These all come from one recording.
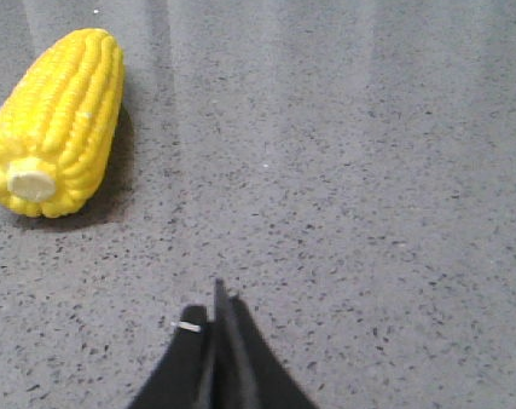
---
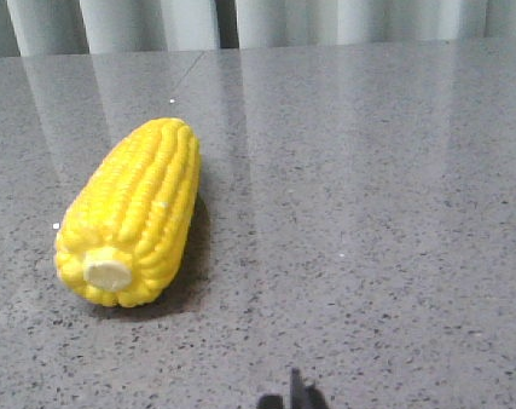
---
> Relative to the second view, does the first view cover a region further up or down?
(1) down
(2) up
1
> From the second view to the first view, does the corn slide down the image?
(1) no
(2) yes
1
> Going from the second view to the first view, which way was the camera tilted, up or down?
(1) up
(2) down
2
